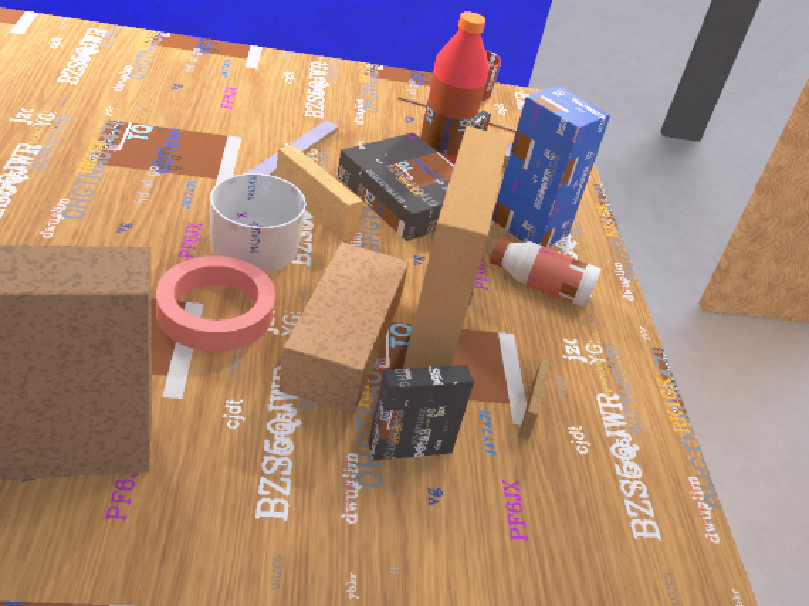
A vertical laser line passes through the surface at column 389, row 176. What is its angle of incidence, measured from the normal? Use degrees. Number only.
0

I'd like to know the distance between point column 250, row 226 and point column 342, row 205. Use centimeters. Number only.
11.6

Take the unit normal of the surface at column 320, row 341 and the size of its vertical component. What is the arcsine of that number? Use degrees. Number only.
90

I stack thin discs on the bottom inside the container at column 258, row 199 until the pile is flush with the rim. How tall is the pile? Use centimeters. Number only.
5.3

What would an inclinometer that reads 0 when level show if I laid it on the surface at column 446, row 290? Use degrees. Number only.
90

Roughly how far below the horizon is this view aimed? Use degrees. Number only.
41

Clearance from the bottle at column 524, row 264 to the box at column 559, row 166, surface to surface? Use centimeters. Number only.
3.4

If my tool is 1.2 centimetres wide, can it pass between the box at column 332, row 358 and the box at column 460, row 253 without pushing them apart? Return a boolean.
True

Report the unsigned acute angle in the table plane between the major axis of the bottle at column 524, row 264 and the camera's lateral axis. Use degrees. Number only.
23

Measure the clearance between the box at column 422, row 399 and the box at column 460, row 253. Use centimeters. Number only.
1.5

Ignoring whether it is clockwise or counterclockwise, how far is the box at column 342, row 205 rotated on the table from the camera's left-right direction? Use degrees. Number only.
48

